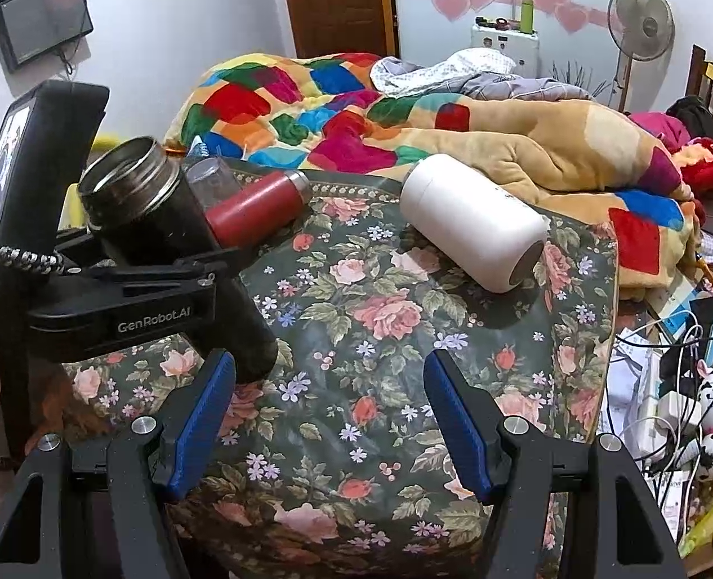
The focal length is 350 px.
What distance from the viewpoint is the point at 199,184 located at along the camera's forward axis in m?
0.363

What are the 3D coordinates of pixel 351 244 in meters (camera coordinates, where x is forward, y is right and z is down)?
(0.369, -0.005, -0.048)

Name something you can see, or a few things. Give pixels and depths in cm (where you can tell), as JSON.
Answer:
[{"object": "white bottle", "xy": [472, 223], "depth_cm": 27.4}, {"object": "black cup", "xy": [167, 234], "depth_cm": 15.5}, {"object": "table", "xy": [393, 347], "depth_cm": 28.8}, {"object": "red flask", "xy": [257, 212], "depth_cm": 35.2}, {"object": "clear cup", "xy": [206, 178]}]

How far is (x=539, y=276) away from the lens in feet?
1.033

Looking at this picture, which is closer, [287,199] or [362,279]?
[362,279]

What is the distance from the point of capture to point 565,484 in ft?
0.226

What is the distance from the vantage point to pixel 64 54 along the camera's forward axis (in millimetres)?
731

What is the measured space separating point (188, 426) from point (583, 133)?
27.62 inches

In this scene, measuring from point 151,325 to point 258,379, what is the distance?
175mm

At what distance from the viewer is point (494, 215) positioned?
26.2cm

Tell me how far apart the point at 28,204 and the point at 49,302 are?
0.113 ft

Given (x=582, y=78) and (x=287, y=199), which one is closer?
(x=287, y=199)

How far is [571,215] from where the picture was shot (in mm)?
493

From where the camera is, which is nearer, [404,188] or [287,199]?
[404,188]

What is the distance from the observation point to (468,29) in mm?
1511

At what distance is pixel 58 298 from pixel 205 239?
0.098 meters

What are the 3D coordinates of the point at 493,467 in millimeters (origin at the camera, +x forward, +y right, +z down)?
(73, 34, 44)

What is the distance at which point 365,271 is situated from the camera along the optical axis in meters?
0.343
